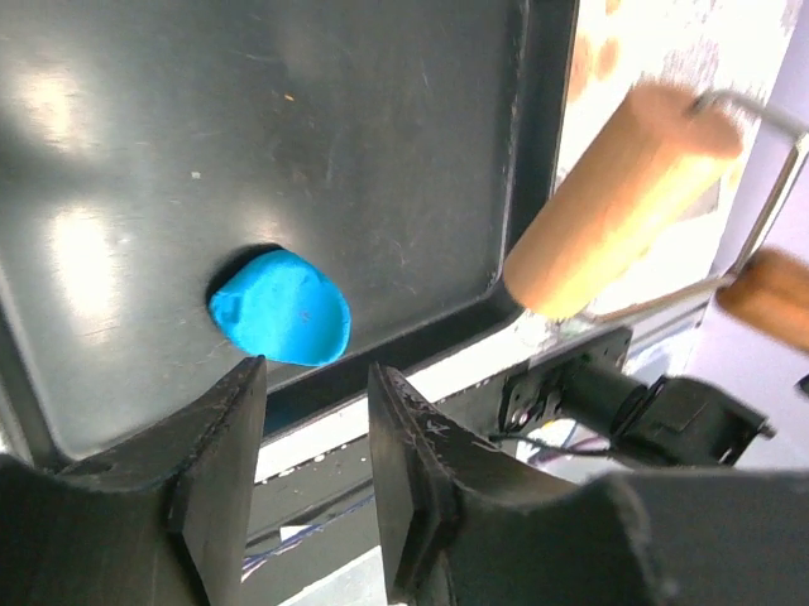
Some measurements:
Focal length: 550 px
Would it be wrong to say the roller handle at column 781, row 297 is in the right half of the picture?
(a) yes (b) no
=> b
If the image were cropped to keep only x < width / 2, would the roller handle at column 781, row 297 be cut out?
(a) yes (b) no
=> a
